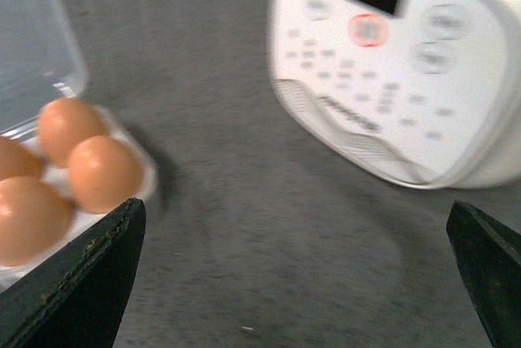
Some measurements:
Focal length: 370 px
Prompt: Should the TCP slide left or right to align with the smooth orange-brown egg at pixel (104,167)?
Response: left

Prompt: I need the approach-axis distance from the fingertips to the smooth orange-brown egg at pixel (104,167). I need it in mm. Digits only.
Response: 91

